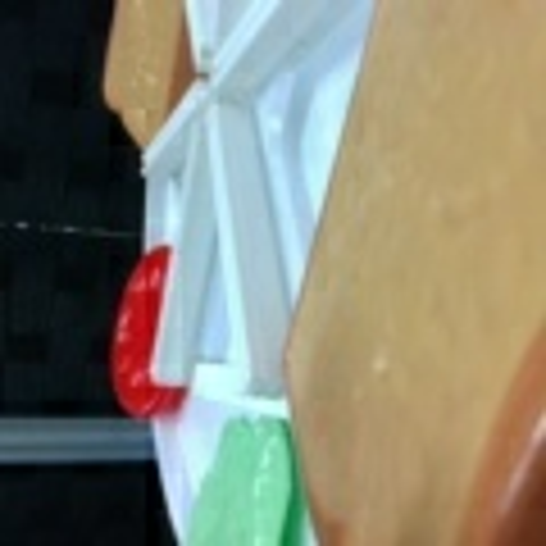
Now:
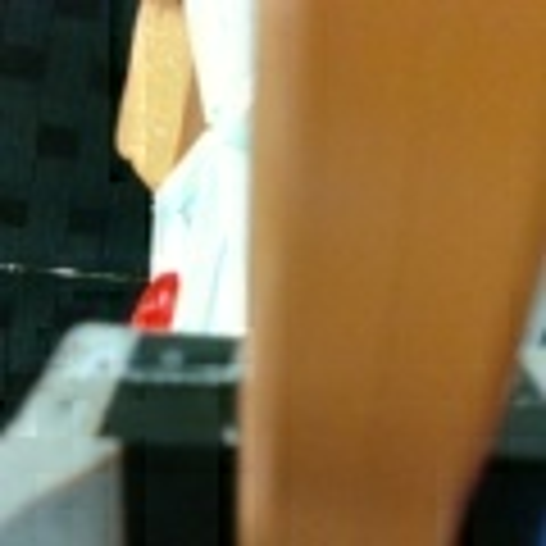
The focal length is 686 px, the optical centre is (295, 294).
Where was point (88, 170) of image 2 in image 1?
[88, 121]
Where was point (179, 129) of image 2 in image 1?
[171, 80]
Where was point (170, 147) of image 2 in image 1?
[161, 101]
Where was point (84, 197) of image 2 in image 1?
[84, 150]
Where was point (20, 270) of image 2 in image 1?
[18, 228]
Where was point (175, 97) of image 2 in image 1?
[166, 40]
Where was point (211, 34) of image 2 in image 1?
out of view
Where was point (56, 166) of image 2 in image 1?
[53, 115]
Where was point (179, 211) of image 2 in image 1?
[171, 179]
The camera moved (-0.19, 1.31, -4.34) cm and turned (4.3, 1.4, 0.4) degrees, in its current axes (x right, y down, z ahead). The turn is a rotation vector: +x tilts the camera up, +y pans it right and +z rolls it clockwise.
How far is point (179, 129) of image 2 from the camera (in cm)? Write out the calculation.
In image 1: (171, 80)
Lens distortion: small
With the camera's turn undone = (171, 80) rotated by (-4.3, -1.4, -0.4) degrees = (155, 135)
Shift in x = 155 - 179 = -24 px
Pixels from centre = 155 - 295 = -140 px
Depth = (focal length * move right - pixels from centre * move ahead) / shift = (686 * (-0.19) - (-140) * (-4.34)) / (-24) = (-130.34 - 607.6) / (-24) = -737.94 / (-24) = 30.7 cm
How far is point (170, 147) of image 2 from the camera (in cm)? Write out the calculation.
In image 1: (161, 101)
Lens distortion: small
With the camera's turn undone = (161, 101) rotated by (-4.3, -1.4, -0.4) degrees = (145, 156)
Shift in x = 145 - 170 = -25 px
Pixels from centre = 145 - 295 = -150 px
Depth = (focal length * move right - pixels from centre * move ahead) / shift = (686 * (-0.19) - (-150) * (-4.34)) / (-25) = (-130.34 - 651) / (-25) = -781.34 / (-25) = 31.3 cm
